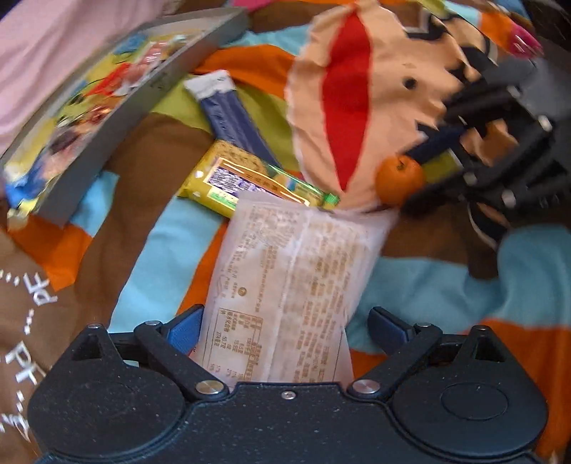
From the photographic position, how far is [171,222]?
176 millimetres

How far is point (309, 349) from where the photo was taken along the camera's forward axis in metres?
0.112

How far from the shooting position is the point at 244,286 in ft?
0.449

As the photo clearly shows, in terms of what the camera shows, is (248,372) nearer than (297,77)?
Yes

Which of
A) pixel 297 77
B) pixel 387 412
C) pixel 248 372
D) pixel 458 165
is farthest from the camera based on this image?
pixel 297 77

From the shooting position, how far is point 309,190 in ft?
0.636

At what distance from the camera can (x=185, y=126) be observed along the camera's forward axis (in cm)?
21.1

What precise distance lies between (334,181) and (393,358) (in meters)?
0.157

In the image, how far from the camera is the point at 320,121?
23.4cm

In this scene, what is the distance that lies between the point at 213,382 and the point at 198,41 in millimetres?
312

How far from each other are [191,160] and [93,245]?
0.113 m

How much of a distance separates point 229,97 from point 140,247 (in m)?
0.157

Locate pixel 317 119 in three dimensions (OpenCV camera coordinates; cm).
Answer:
(2.8, -12.1, 23.5)

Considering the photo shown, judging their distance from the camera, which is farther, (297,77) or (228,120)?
(297,77)

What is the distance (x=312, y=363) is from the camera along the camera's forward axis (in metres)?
0.109

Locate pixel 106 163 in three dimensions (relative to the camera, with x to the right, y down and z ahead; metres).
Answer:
(-0.171, -0.078, 0.200)

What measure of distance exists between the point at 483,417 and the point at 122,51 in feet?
1.840

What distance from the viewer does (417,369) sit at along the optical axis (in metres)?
0.072

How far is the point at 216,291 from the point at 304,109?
0.633 ft

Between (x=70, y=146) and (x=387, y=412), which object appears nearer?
(x=387, y=412)

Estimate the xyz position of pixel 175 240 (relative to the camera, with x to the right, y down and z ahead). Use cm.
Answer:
(-7.7, -0.4, 17.2)

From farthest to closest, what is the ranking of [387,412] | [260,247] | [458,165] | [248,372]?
[458,165], [260,247], [248,372], [387,412]

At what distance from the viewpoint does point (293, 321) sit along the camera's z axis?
4.71 inches
